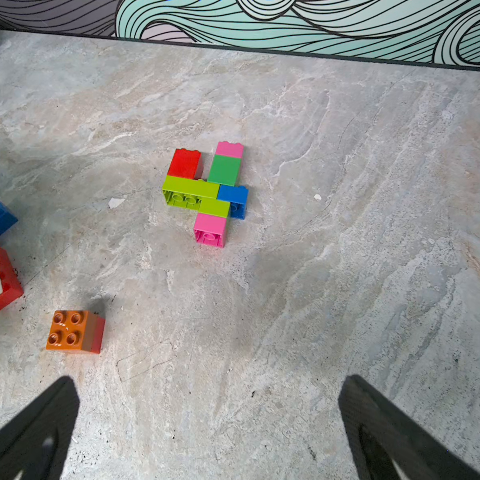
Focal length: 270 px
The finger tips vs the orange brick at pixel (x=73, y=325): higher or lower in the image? Lower
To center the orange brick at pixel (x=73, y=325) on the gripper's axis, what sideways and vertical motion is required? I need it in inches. Left 4.5 in / down 3.3 in
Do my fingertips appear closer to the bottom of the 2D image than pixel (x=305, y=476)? No
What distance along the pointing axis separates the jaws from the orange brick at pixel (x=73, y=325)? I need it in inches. 4.6 in
